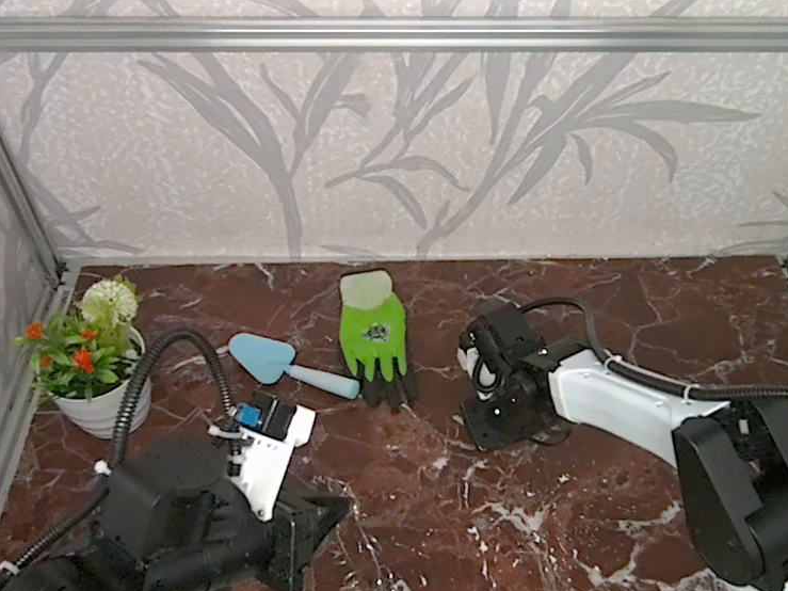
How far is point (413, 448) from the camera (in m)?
1.021
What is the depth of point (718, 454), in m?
0.566
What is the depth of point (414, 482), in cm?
99.0
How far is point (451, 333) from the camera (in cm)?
114.4
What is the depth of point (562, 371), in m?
0.735
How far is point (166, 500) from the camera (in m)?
0.489
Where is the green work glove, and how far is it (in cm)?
(373, 321), 114.6 cm
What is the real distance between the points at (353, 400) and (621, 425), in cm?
45.5
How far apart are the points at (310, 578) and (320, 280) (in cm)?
47.7
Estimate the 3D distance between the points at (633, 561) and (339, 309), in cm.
52.8
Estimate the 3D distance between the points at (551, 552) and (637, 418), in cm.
33.7
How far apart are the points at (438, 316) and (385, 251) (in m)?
0.161
